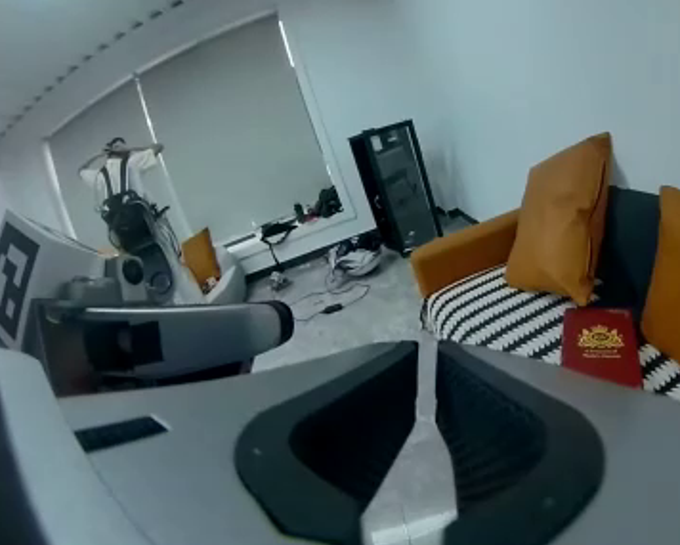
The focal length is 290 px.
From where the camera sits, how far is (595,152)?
1.867ft

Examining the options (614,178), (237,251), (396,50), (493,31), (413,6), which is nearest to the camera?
(614,178)

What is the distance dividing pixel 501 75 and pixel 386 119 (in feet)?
5.35

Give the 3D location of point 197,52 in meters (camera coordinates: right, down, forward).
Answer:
(-1.635, -2.102, 2.502)

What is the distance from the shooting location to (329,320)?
2.01m

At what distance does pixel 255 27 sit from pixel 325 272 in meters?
2.52

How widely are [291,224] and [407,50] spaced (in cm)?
202.1

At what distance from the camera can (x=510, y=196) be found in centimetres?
133.2

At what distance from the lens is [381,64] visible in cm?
223.9

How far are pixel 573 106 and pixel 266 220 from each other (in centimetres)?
297.9

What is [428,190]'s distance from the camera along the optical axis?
2022mm

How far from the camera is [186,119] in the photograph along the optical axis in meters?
2.80

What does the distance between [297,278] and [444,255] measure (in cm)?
194.2

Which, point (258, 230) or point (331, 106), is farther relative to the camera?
point (258, 230)

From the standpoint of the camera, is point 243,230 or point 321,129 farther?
point 243,230

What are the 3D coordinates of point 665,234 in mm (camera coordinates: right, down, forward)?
(641, -38, 347)

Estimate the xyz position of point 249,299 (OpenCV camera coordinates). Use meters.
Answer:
(-0.843, 0.257, 2.852)

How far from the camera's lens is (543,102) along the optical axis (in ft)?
2.50

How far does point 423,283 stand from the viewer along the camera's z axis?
112.6 centimetres

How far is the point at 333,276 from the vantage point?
2358mm

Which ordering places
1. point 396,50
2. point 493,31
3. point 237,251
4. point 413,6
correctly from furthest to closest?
point 237,251 > point 396,50 > point 413,6 > point 493,31

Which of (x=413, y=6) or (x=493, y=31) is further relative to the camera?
(x=413, y=6)

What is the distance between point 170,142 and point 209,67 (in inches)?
34.30
